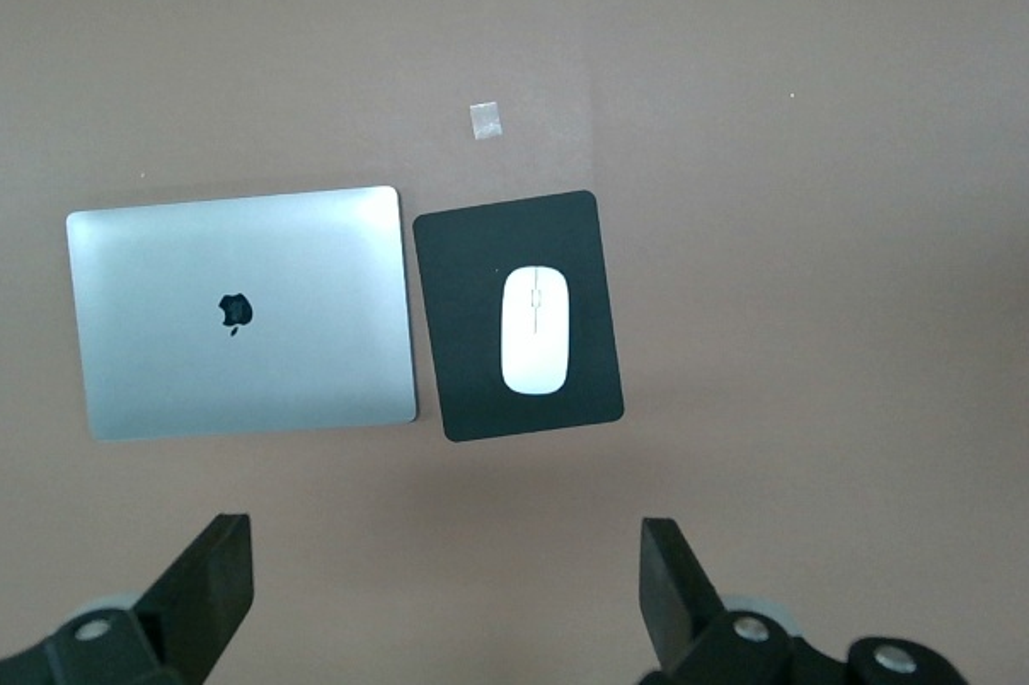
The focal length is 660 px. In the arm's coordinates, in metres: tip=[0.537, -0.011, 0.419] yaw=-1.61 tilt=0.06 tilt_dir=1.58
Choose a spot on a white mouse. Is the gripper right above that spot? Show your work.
White mouse: at (535, 292)
Going straight down, the gripper lands at: (505, 310)
Error right in the picture ≈ 0.026 m
Error up in the picture ≈ 0.016 m
Picture right, in the arm's axes = (cos(yaw), sin(yaw)) = (cos(-1.61), sin(-1.61)) = (-0.039, -0.999)
Picture up, in the arm's axes = (-sin(yaw), cos(yaw)) = (0.999, -0.039)
Move = error right · picture right + error up · picture up = 0.026 · (-0.039, -0.999) + 0.016 · (0.999, -0.039) = (0.015, -0.027) m
Target = tip + move = (0.537, -0.011) + (0.015, -0.027) = (0.552, -0.038) m
Length of the move = √(0.015² + (-0.027)²) = 0.031 m
Lined up (within 0.02 m)? 0.031 ≥ 0.02, so no
